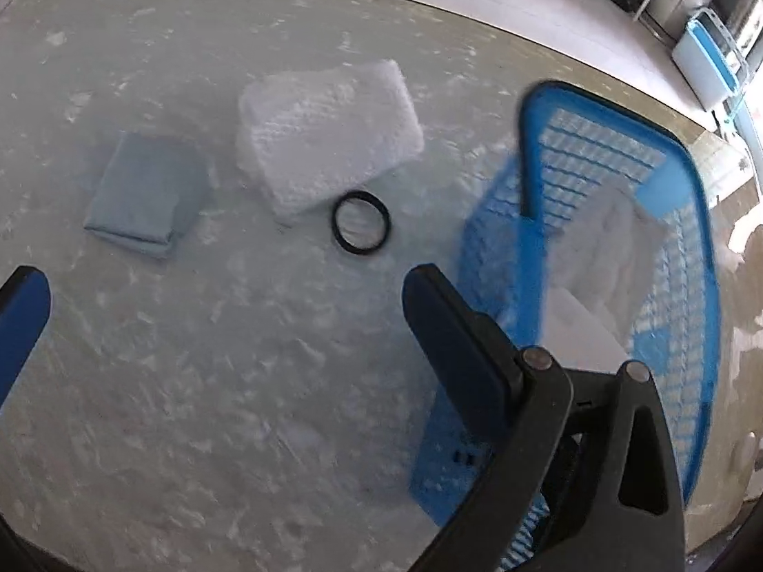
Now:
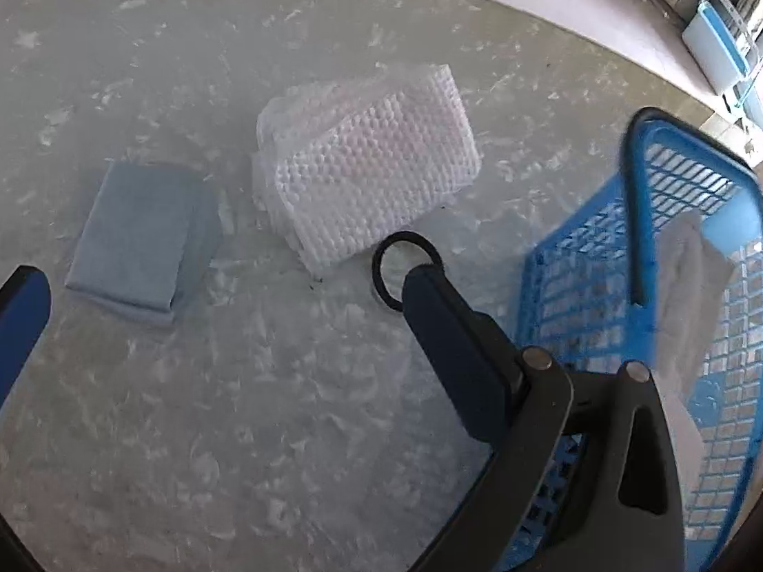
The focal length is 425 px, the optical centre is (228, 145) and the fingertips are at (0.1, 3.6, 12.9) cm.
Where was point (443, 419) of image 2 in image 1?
[396, 351]
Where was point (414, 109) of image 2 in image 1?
[365, 92]
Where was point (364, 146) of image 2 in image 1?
[324, 120]
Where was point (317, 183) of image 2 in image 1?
[285, 146]
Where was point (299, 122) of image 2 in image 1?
[271, 99]
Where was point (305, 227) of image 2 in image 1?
[275, 179]
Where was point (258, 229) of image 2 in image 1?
[239, 185]
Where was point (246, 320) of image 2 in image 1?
[227, 256]
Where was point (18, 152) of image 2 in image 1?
[45, 126]
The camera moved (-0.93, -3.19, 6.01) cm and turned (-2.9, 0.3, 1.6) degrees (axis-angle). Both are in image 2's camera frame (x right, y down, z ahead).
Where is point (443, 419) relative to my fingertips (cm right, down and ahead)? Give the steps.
Same point in image 1: (396, 351)
Lens distortion: too large to triangulate
Depth ≈ 16.3 cm
Right of the camera ≈ 11.0 cm
Down from the camera ≈ 14.0 cm
From the fingertips = (right, down, depth) - fingertips = (11.0, 14.0, 16.3) - (0.1, 3.6, 12.9) = (10.9, 10.4, 3.4) cm
Between the fingers? no
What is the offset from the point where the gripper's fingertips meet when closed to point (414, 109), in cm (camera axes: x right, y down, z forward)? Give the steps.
Same point in image 1: (365, 92)
Lens distortion: too large to triangulate
Depth ≈ 20.3 cm
Right of the camera ≈ 9.6 cm
Down from the camera ≈ -1.8 cm
From the fingertips = (right, down, depth) - fingertips = (9.6, -1.8, 20.3) - (0.1, 3.6, 12.9) = (9.5, -5.4, 7.4) cm
Between the fingers? no
